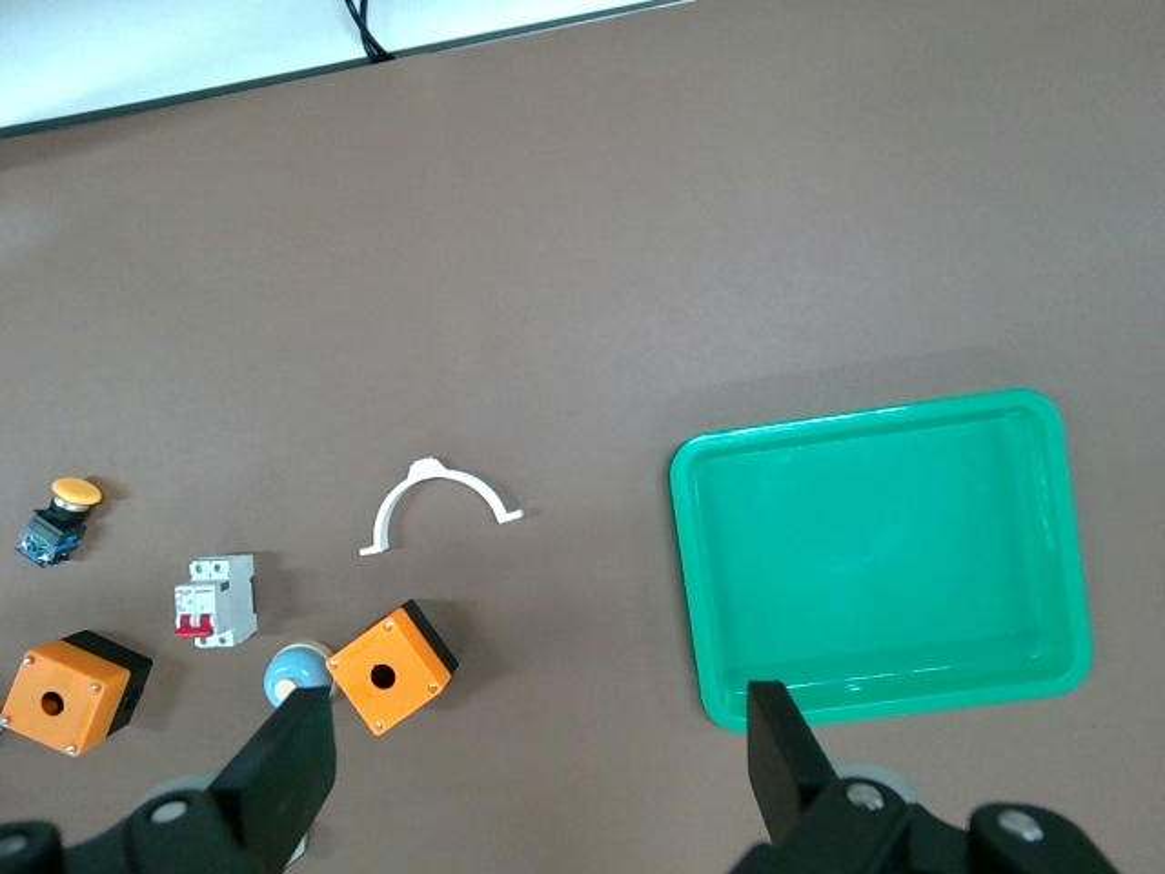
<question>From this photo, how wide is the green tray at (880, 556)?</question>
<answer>33.4 centimeters</answer>
